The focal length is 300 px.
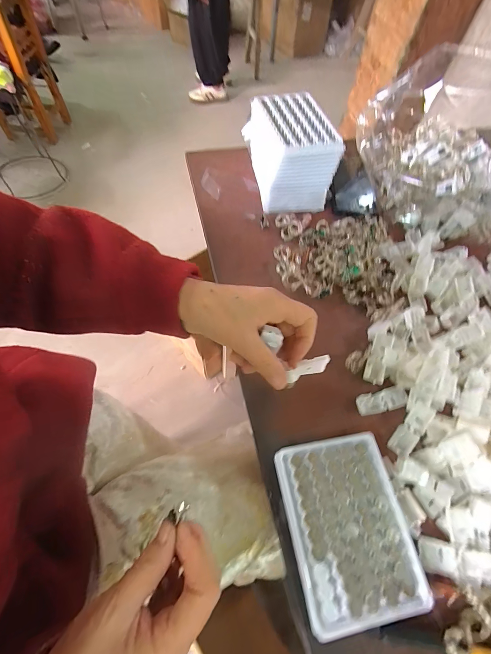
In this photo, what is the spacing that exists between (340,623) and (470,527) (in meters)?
0.142

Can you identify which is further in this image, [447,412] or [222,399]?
[222,399]

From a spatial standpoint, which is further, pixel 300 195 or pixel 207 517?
pixel 300 195

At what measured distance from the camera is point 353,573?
0.238 m

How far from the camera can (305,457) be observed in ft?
0.909

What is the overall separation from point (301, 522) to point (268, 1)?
2939 mm

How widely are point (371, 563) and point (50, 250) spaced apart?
1.205 feet

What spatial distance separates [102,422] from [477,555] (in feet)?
1.380

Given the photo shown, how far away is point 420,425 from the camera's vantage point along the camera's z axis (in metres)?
0.303

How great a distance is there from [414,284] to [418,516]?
261 millimetres

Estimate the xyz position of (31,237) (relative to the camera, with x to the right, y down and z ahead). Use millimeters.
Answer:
(-180, -76, 253)

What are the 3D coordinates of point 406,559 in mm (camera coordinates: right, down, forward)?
(132, 192, 248)

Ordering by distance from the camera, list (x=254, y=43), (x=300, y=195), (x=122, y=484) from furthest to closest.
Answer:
(x=254, y=43)
(x=300, y=195)
(x=122, y=484)

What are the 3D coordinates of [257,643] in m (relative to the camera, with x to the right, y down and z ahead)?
(0.019, 0.507, 0.482)

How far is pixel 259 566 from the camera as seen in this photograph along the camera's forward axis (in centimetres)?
33.1

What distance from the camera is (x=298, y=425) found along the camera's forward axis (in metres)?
0.315

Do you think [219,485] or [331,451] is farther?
[219,485]

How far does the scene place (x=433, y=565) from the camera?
10.02 inches

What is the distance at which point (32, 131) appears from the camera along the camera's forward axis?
166.0 centimetres

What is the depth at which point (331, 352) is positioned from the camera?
1.170 ft

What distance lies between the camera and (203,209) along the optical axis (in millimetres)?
453

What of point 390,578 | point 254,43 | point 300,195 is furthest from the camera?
point 254,43

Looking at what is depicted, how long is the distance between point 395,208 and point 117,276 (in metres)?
0.411
